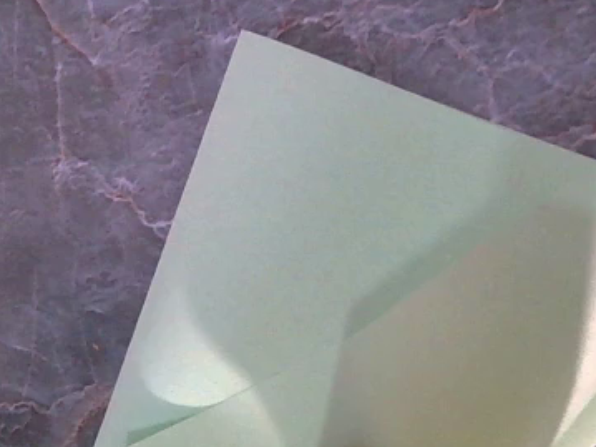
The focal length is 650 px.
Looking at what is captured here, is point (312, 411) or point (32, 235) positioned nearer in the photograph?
point (312, 411)

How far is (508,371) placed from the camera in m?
0.082

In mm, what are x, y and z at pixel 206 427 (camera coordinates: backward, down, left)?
(-103, 32, 14)

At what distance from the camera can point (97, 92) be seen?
0.387ft

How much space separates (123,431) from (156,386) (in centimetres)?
1.1

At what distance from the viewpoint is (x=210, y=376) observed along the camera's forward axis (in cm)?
10.4

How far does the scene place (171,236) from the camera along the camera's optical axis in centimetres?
10.9

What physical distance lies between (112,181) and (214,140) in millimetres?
23

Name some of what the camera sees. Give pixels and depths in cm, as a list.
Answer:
- green paper (444, 261): 8.7 cm

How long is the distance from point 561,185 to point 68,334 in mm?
88

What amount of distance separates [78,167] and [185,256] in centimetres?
2.9

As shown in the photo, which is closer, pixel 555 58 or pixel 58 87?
pixel 555 58

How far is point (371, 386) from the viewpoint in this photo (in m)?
0.091

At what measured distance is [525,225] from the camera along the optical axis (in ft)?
0.268

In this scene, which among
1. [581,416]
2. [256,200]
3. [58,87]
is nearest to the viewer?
[581,416]

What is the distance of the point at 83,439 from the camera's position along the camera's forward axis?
11.8 cm

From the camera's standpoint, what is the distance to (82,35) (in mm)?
120

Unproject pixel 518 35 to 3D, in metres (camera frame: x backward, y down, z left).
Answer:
(-0.084, -0.025, -0.029)
